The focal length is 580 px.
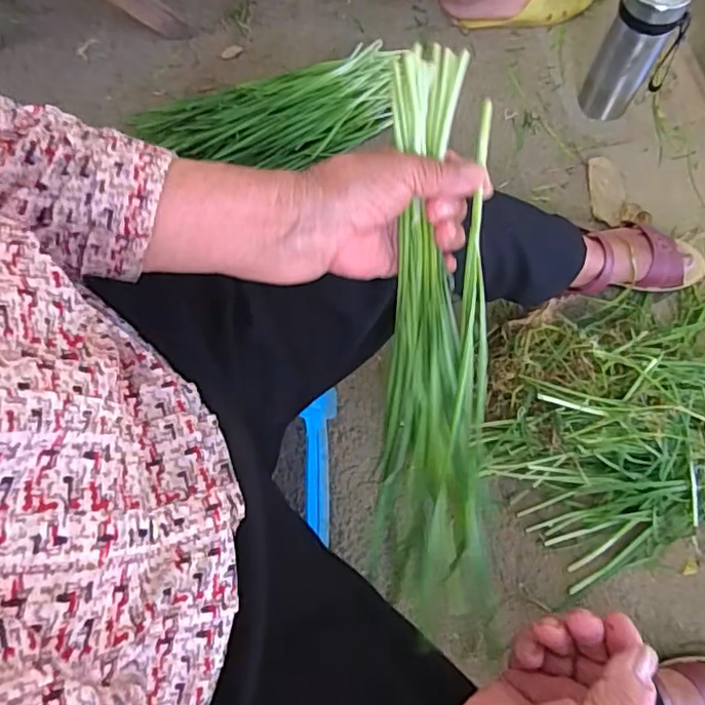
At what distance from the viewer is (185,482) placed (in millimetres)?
316

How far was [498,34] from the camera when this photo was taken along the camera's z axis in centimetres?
93.9

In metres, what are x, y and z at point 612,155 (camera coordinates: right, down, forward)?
(0.419, -0.318, 0.874)

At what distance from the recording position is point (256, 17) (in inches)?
39.42

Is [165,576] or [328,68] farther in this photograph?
[328,68]

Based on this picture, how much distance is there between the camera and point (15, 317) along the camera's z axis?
0.240m

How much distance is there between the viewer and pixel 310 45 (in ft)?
3.193

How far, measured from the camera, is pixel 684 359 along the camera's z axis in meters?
0.742

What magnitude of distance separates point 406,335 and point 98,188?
0.201 metres

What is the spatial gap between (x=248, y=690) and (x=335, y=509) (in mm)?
436

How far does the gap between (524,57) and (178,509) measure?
3.066ft

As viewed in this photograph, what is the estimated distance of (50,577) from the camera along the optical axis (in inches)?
9.22

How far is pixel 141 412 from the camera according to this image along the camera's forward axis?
32.0cm

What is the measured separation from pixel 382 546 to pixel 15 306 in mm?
611

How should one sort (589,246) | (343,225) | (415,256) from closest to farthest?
(343,225) → (415,256) → (589,246)

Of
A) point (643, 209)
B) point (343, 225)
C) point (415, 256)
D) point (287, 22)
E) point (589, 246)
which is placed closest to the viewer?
point (343, 225)

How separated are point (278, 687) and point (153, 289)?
247mm

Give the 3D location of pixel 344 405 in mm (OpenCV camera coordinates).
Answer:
(-8, 71, 826)

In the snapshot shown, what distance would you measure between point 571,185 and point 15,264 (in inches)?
32.09

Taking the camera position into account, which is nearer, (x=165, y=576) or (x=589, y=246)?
(x=165, y=576)

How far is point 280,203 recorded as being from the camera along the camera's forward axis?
327 mm

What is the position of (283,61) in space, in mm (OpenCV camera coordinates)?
(-115, -498, 967)

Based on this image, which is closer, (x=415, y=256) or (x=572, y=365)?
(x=415, y=256)
